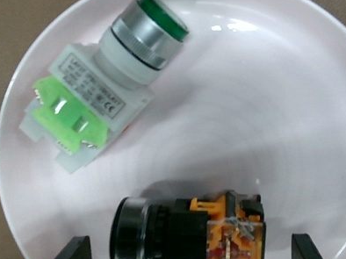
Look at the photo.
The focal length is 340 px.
The distance from the gripper fingertips to the orange switch near [190, 243] is what?
The straight-line distance between the gripper tips and the orange switch near [190, 243] is 0.018 m.
